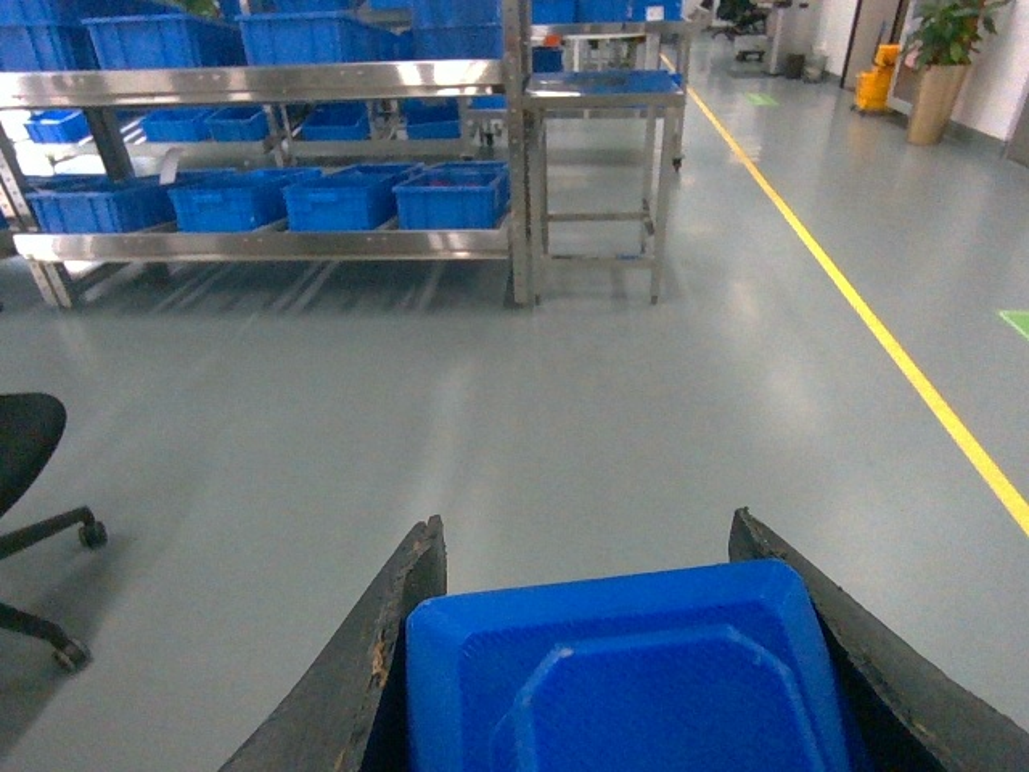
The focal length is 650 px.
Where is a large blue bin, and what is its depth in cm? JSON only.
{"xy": [484, 650], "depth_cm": 6.4}
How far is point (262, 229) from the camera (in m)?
2.384
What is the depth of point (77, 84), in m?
2.100
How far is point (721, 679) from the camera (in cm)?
6.3
